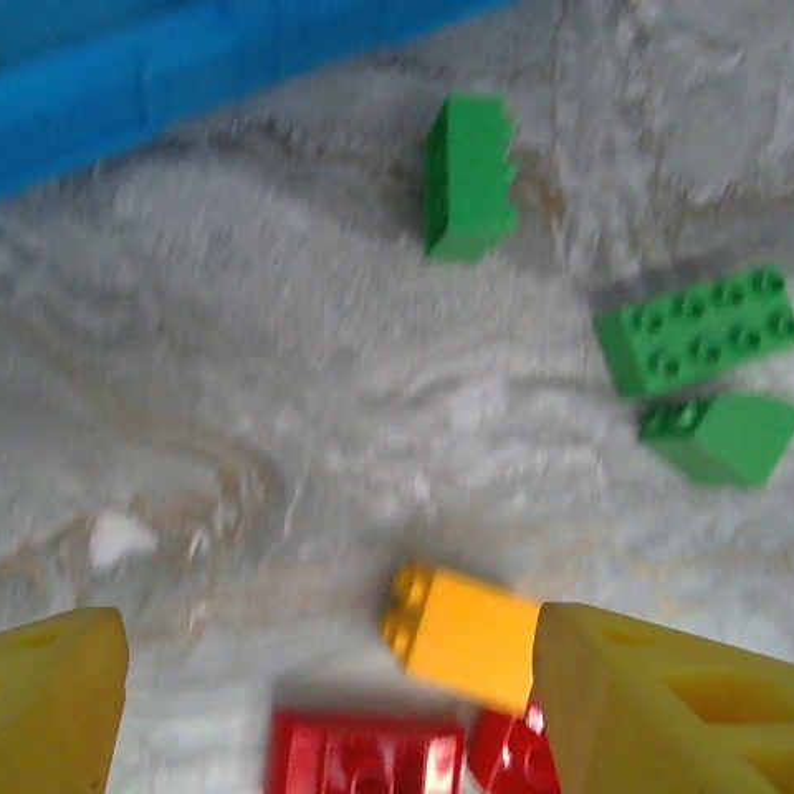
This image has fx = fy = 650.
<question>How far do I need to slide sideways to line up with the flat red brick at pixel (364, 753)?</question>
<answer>Right by 1.2 cm.</answer>
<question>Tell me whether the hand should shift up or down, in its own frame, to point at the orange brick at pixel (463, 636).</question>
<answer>Down.</answer>
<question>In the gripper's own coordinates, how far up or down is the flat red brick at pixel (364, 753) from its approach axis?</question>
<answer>Down by 11.2 cm.</answer>
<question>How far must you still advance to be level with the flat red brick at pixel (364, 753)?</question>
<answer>6.3 cm.</answer>
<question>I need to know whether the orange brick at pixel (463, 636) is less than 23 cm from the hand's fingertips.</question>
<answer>Yes.</answer>
